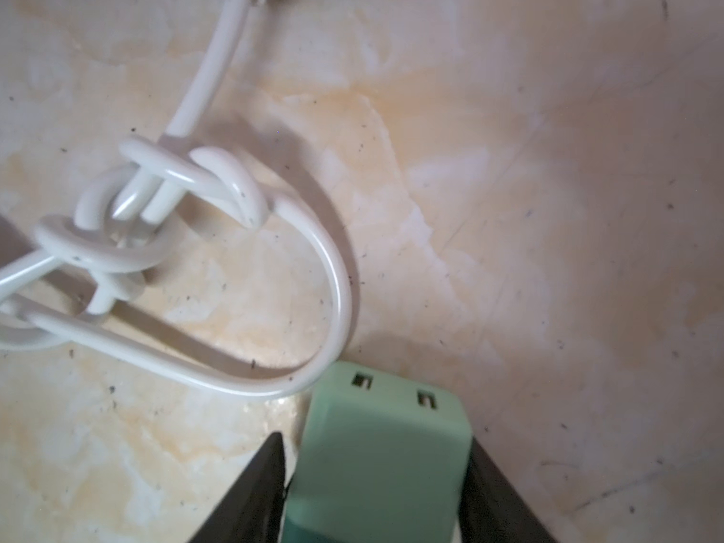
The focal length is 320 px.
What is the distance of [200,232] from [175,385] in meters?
0.050

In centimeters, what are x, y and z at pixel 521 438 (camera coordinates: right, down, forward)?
(4.8, 4.7, 9.6)

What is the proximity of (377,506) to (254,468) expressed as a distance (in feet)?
0.099

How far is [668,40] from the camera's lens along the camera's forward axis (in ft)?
0.292

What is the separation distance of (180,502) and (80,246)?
0.287 ft

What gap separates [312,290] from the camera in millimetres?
104

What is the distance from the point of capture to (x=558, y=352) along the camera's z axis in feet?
0.310

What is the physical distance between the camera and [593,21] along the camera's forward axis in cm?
9.2

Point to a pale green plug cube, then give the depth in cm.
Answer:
[377, 476], 7.4 cm

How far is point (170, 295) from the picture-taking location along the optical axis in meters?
0.111

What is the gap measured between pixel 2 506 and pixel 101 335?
0.279 feet

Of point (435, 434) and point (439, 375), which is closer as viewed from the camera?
point (435, 434)

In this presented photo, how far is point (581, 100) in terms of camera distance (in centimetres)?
9.2

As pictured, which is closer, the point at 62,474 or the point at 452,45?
the point at 452,45

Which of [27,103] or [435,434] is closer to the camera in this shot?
[435,434]

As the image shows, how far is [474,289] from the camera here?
3.83 inches

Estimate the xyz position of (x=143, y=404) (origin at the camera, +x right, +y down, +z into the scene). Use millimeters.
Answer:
(-77, 44, 113)

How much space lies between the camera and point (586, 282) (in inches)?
3.66
